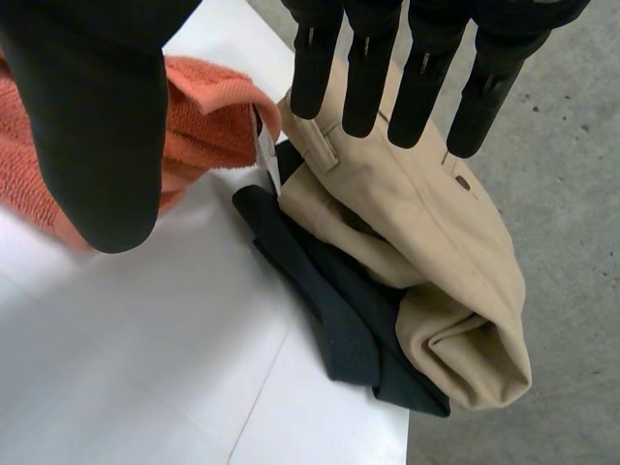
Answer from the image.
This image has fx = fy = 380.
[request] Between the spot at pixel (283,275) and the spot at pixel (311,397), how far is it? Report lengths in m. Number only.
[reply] 0.087
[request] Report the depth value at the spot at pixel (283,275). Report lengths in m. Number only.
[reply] 0.287
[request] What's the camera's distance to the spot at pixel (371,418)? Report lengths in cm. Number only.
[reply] 27.0
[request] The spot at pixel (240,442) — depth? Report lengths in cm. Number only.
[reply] 19.6
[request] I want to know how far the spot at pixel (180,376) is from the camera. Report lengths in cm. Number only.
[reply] 19.3
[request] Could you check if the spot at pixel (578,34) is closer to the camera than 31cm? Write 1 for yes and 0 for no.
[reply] 0
